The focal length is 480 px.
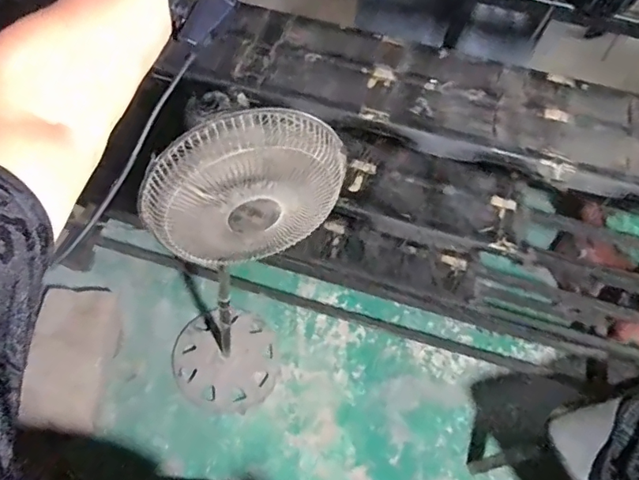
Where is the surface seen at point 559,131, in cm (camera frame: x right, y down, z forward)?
(38.8, -17.6, 82.0)

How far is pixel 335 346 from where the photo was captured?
1382mm

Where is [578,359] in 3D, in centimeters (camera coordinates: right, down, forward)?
(72.0, 33.5, 141.4)

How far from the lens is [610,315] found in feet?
4.62

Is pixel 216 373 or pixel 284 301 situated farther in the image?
pixel 284 301

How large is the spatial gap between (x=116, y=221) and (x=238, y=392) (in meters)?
0.61

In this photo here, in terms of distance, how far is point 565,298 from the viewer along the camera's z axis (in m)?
1.49

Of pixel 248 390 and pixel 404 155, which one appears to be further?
pixel 248 390

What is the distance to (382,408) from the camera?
131.0 centimetres

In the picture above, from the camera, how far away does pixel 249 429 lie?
46.80 inches

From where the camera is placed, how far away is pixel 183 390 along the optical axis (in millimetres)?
1233

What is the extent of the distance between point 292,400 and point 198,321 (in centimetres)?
34.3

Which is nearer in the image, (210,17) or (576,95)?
(210,17)

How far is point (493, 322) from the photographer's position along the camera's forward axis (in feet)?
5.03

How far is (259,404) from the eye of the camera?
1267 mm

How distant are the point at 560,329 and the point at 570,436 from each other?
587 millimetres

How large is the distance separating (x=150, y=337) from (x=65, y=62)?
1065 mm

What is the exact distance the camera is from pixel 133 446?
3.712 ft

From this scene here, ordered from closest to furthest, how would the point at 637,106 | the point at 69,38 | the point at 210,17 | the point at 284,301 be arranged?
the point at 69,38 → the point at 210,17 → the point at 637,106 → the point at 284,301

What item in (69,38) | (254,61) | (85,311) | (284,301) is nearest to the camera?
(69,38)

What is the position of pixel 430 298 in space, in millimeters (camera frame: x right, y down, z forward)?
(269, 145, 1213)

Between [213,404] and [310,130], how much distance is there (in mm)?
907

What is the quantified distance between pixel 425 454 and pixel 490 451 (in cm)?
17.7
